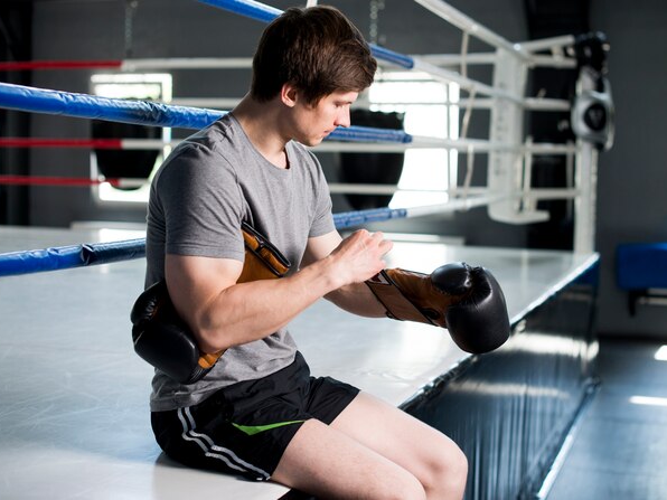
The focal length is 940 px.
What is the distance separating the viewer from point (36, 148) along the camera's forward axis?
7652 millimetres

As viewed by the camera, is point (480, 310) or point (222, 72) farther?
point (222, 72)

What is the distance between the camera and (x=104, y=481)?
43.0 inches

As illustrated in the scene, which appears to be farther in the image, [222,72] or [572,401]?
[222,72]

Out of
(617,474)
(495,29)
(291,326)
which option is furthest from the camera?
(495,29)

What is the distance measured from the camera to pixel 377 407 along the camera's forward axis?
131 centimetres

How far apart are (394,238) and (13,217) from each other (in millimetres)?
3512

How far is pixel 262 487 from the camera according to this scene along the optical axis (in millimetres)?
1077

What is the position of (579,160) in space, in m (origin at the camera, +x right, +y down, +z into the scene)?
(1.08, -0.39, 4.12)

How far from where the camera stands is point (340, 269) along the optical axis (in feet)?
3.58

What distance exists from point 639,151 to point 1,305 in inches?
181

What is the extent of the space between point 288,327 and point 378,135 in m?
0.64

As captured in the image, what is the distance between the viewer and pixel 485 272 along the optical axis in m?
1.33

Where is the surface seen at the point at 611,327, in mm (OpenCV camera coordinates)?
(1812, 503, 6098)

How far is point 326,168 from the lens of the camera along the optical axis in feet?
22.0

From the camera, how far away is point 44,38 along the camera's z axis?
7.61m

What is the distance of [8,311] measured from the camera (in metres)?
2.36

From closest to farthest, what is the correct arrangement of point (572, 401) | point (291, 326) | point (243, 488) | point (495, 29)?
point (243, 488) < point (291, 326) < point (572, 401) < point (495, 29)

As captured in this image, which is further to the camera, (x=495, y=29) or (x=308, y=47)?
(x=495, y=29)

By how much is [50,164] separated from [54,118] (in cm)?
39

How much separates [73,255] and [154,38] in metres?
6.08

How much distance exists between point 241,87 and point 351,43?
19.6ft

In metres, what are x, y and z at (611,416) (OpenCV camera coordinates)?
(1.05, 0.63, 3.52)
